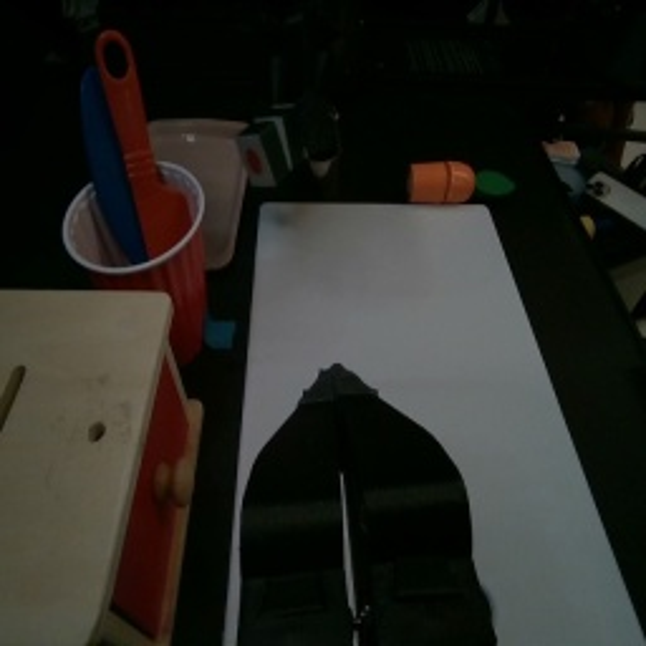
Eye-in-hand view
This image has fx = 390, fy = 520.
Along the viewing direction, how far away is the white board at column 382, row 278 in inches? A rough figure will do.
=> I'd estimate 15 in.
Along the viewing direction, how far away is point column 488, row 39 in inches? A rough figure will do.
=> I'd estimate 26 in.
Along the viewing direction, how far away is point column 558, row 420 in inches? A rough figure will do.
=> I'd estimate 12 in.
Along the viewing direction, how far away is point column 92, row 571 in inches? A rough figure will do.
=> I'd estimate 6 in.
Along the viewing direction, how far away is point column 604, row 599 in inches? A rough figure will do.
=> I'd estimate 10 in.
